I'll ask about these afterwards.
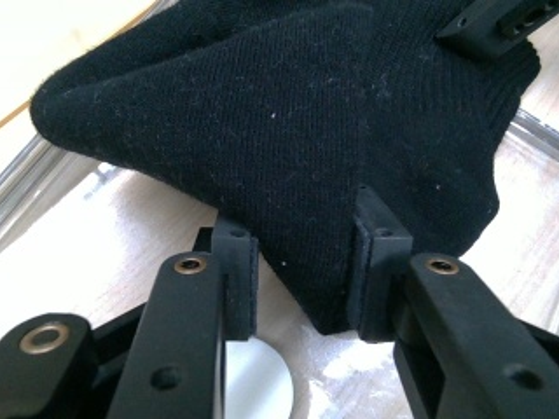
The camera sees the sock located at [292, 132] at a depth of 8.3 cm.
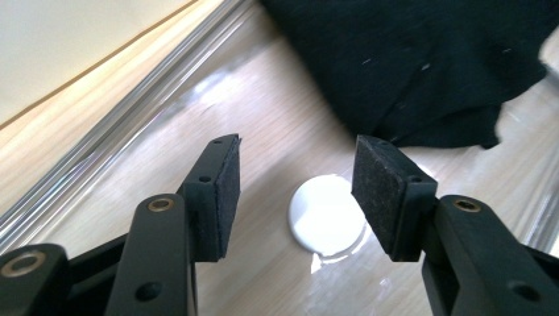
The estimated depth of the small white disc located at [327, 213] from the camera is 13.1 cm.
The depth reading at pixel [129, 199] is 12.6 cm.
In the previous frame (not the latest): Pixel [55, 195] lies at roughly 12.8 cm from the camera.
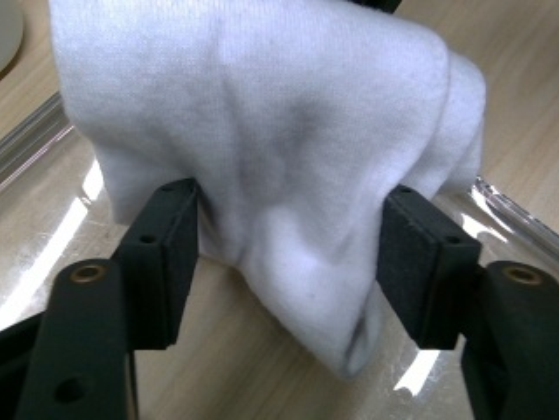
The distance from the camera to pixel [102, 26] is 7.5 cm.
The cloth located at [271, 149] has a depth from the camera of 8.6 cm.
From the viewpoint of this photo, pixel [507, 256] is 13.5 cm away.
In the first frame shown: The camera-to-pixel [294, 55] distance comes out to 8.3 cm.
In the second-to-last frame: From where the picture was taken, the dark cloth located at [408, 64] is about 14.0 cm away.
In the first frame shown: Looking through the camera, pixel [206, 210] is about 13.5 cm away.
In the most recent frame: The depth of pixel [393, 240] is 8.5 cm.
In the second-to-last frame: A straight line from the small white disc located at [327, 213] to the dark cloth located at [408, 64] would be 8.3 cm long.
